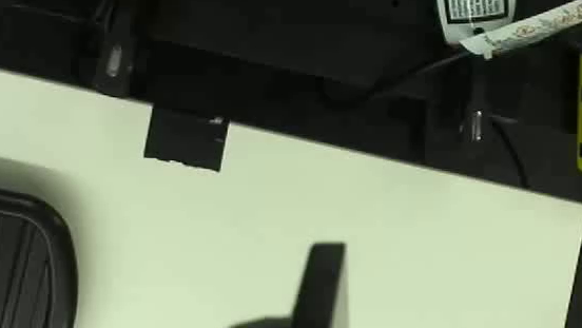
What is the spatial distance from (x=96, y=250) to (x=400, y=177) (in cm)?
20.8

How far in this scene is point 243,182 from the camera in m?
0.53

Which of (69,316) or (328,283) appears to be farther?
(69,316)

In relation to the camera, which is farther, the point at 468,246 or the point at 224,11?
the point at 468,246

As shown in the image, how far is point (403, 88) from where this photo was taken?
53.3 centimetres

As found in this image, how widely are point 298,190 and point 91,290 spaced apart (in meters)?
0.15

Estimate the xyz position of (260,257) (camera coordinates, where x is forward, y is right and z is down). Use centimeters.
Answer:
(53.9, -2.0, 6.5)

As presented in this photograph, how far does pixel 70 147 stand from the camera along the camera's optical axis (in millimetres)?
523

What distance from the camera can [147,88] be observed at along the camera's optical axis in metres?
0.53

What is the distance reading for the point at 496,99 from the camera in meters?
0.53

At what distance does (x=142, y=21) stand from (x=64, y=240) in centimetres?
14.3

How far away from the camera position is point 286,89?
55.1 centimetres

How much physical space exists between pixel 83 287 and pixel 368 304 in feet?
0.63

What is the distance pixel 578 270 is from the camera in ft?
1.84

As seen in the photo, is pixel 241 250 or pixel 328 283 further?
pixel 241 250

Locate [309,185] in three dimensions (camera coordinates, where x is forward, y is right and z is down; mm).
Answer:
(538, 13, 15)

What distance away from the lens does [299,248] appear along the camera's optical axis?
54.1 cm

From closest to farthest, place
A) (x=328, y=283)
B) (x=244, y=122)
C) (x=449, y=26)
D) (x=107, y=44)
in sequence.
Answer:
(x=328, y=283)
(x=107, y=44)
(x=449, y=26)
(x=244, y=122)

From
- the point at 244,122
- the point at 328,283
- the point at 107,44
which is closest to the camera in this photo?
the point at 328,283

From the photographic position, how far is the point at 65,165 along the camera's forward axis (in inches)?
20.61

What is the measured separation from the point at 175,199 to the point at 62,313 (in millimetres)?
98

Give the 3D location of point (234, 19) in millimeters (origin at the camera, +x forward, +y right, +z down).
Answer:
(518, -36, -95)

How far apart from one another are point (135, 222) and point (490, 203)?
24.7 cm
